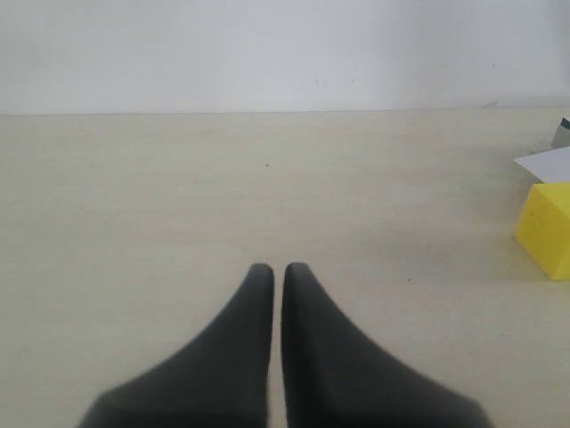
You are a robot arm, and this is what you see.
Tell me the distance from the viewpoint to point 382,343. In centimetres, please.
32.2
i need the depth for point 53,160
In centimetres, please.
57.1
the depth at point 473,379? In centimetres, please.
29.7
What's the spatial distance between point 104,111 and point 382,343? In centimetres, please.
57.0
